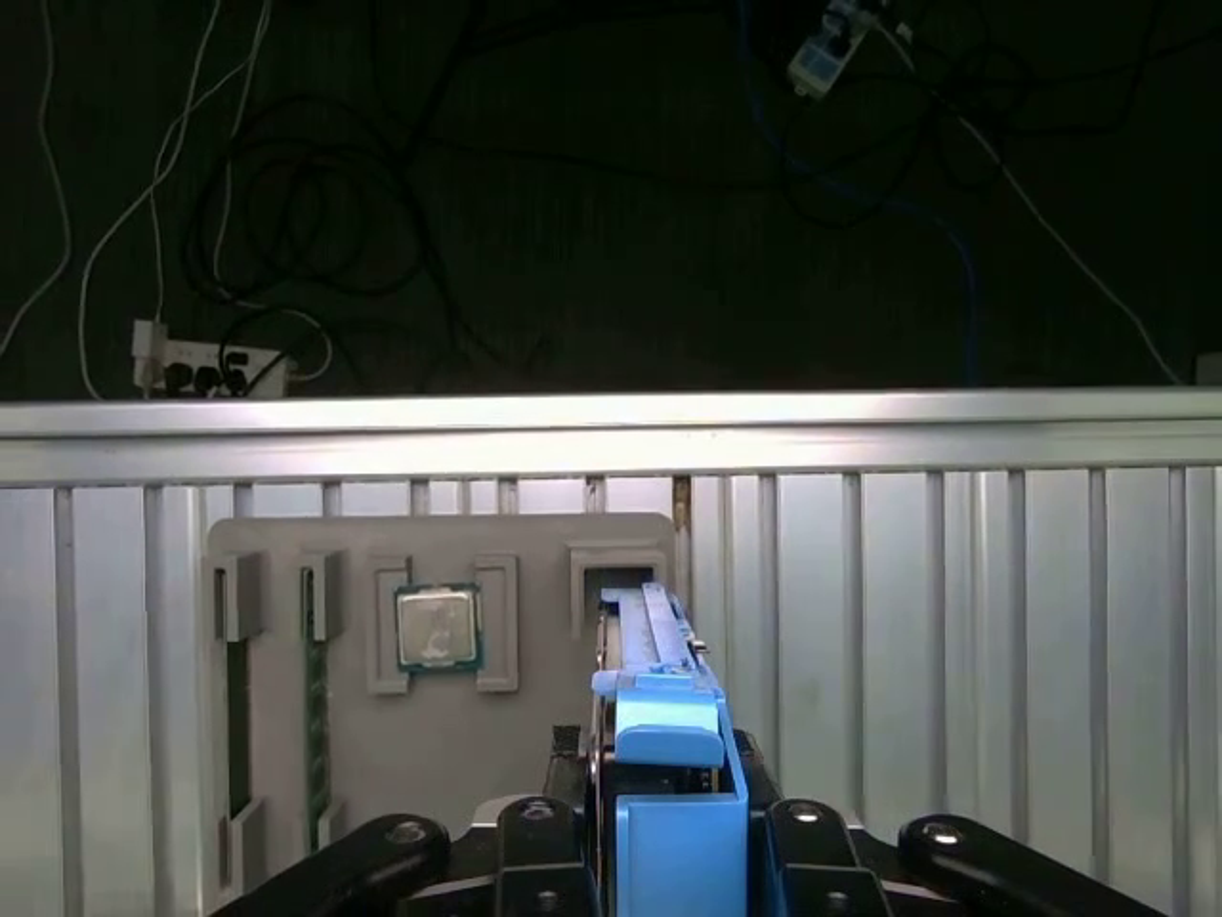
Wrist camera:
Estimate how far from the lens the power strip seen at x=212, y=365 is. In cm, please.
Looks like 114.5 cm.
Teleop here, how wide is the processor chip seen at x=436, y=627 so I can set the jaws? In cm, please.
Maybe 3.6 cm.
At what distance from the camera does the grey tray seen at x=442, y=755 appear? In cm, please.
The depth is 33.8 cm.
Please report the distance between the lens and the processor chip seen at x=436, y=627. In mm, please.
The processor chip seen at x=436, y=627 sits about 325 mm away.
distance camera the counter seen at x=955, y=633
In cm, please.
Roughly 35.6 cm.
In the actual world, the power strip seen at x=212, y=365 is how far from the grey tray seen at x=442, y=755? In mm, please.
About 1008 mm.
